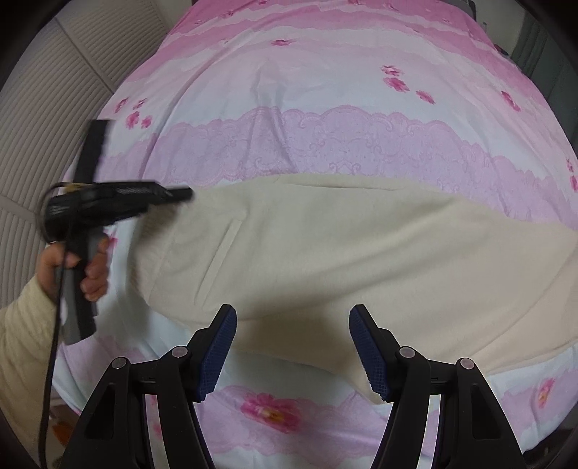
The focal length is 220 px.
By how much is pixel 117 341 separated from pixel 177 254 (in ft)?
0.692

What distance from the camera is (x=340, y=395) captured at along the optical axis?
0.678 ft

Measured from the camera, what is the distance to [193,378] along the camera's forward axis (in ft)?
0.207

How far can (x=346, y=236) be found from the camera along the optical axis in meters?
0.234

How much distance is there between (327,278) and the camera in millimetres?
227

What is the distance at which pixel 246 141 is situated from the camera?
0.284m

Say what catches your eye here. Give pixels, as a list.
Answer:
- ribbed white panel [43,126]
- black cable [52,350]

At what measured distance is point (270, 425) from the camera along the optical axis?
0.207 metres

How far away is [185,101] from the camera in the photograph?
0.324 metres

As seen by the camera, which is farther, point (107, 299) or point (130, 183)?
point (107, 299)

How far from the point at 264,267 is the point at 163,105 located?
1.381 feet

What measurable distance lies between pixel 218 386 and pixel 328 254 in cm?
21.1

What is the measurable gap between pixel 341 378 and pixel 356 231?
0.544ft

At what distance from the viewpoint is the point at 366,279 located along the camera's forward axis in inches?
8.71

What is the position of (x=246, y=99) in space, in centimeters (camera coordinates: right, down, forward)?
(-7.6, -24.3, 29.6)

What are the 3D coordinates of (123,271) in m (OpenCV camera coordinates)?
(-0.278, 0.038, 0.286)

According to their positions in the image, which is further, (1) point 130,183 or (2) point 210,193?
(2) point 210,193

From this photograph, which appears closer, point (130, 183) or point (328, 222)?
point (130, 183)
